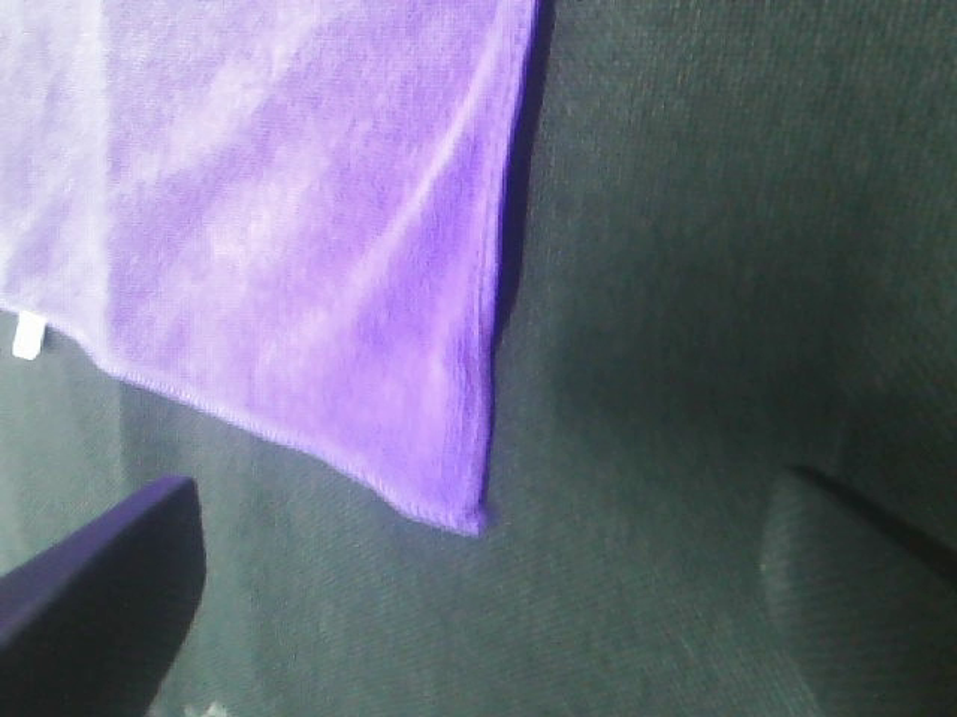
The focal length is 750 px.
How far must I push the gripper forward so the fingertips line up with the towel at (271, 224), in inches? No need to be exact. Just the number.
5
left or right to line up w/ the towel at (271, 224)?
left
